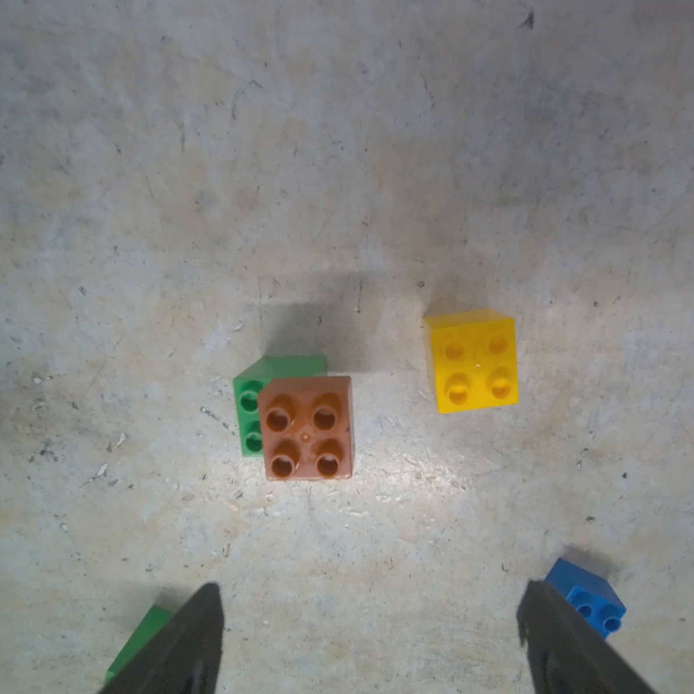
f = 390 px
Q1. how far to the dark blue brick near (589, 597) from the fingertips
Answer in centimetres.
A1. 15.7 centimetres from the fingertips.

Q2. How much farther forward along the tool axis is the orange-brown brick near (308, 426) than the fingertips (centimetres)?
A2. 5.2 centimetres in the pointing direction.

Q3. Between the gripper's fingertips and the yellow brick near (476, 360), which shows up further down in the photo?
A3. The gripper's fingertips are further down in the photo.

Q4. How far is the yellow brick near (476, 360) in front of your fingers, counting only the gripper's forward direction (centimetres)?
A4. Roughly 7.2 centimetres.

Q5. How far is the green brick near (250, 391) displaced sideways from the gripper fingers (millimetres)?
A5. It comes to 51 millimetres left.

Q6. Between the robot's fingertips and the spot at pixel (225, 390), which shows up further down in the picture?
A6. The robot's fingertips are further down in the picture.

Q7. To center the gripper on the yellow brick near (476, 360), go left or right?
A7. Easy: right.

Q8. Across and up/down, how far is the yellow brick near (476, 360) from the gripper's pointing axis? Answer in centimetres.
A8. Move the gripper 3.6 centimetres right and 2.4 centimetres up.

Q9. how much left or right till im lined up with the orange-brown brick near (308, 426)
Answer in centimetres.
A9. It comes to 2.6 centimetres left.

